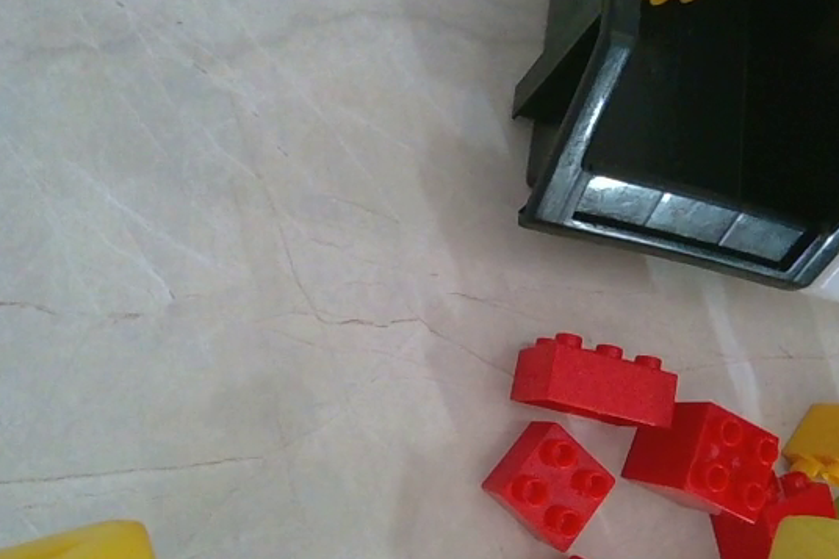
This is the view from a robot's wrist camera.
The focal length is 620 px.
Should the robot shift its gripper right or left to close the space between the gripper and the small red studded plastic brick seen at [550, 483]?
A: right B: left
A
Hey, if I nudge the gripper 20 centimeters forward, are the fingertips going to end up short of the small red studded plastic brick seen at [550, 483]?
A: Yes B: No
B
